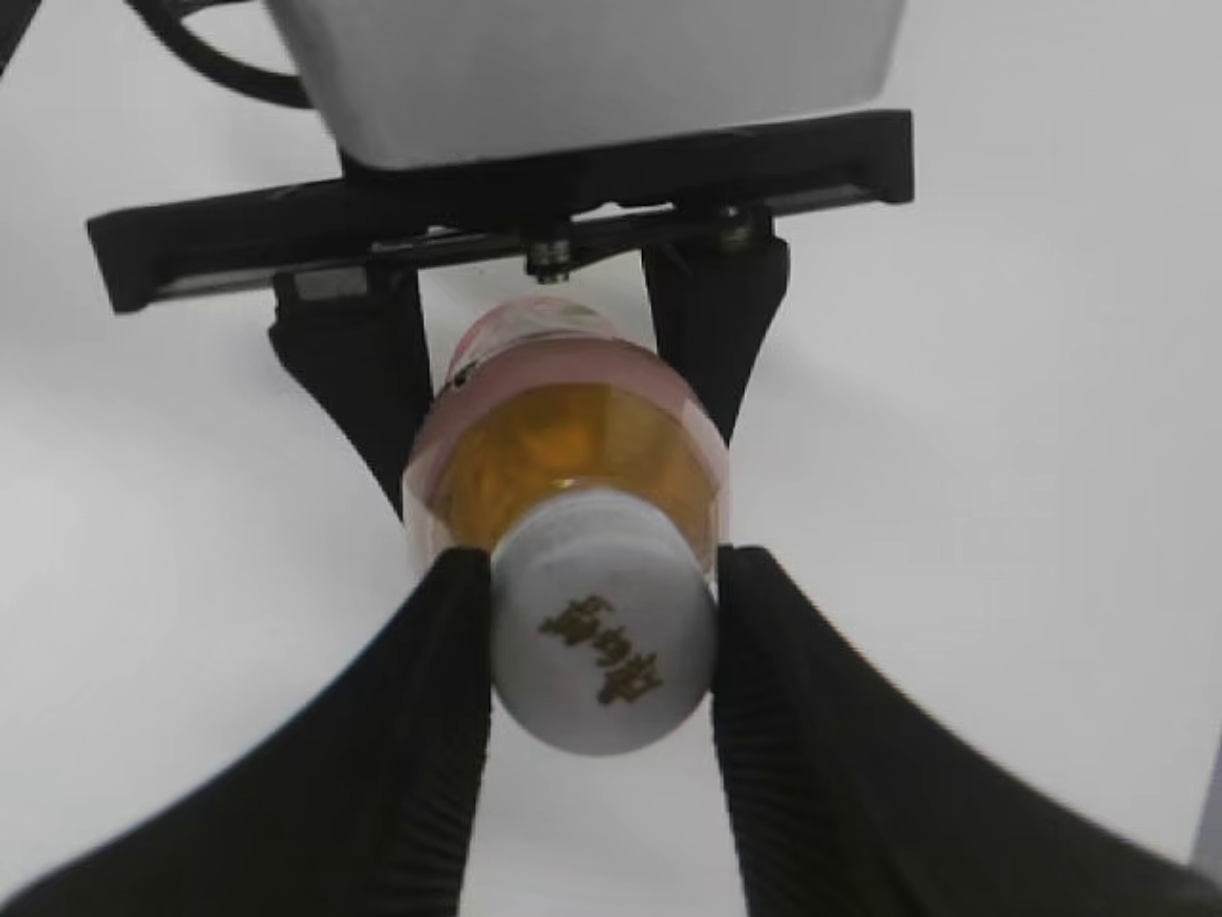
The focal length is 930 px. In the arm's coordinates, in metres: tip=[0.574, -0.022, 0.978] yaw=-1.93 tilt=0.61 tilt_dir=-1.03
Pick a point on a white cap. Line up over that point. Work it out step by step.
White cap: pixel (602, 644)
Going straight down, the gripper lands at: (606, 620)
Error right in the image ~ -0.001 m
Error up in the image ~ -0.003 m
Image right, in the arm's axes = (cos(yaw), sin(yaw)) = (cos(-1.93), sin(-1.93)) = (-0.352, -0.936)
Image up, in the arm's axes = (-sin(yaw), cos(yaw)) = (0.936, -0.352)
Move = error right * image right + error up * image up = -0.001 * (-0.352, -0.936) + (-0.003) * (0.936, -0.352) = (-0.002, 0.002) m
New position = tip + move = (0.574, -0.022) + (-0.002, 0.002) = (0.572, -0.020) m
Length of the move = sqrt((-0.002)**2 + 0.002**2) = 0.003 m
Lined up already (within 0.02 m)? 0.003 < 0.02, so yes
